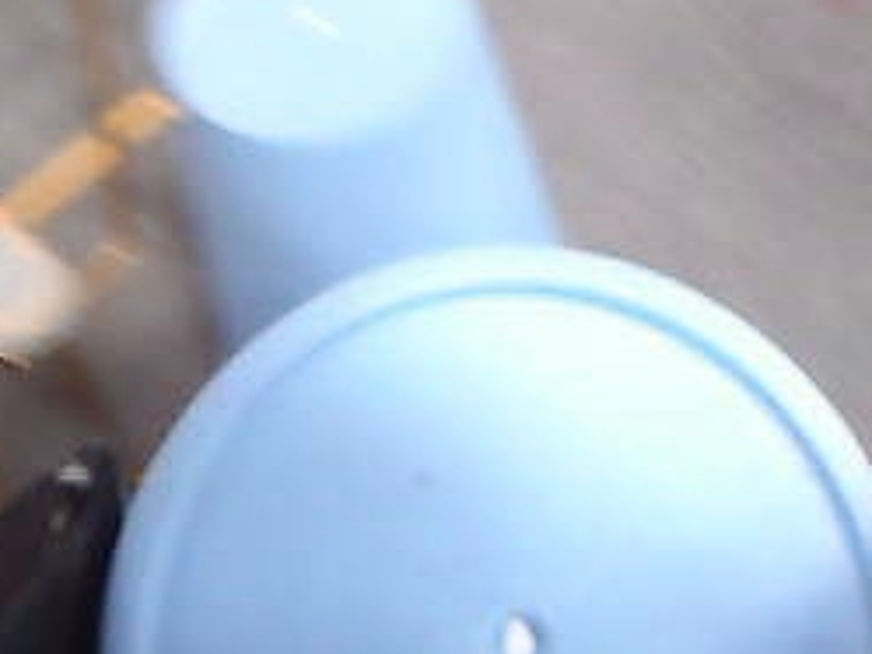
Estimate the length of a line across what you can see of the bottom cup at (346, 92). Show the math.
Actual span ≈ 6.3 cm
Endpoints: (175, 152), (493, 42)
Span in the image = √((493 − 175)² + (152 − 42)²) = 336 px
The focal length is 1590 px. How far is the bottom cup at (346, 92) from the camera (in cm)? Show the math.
Depth = focal length × actual span ÷ span in the image = 1590 × 6.3 ÷ 336 = 29.8 cm
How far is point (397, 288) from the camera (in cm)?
11.4
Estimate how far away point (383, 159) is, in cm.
28.1
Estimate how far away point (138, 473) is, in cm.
38.7
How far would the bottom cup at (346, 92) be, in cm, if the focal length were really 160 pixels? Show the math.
Depth = focal length × actual span ÷ span in the image = 160 × 6.3 ÷ 336 = 3.0 cm
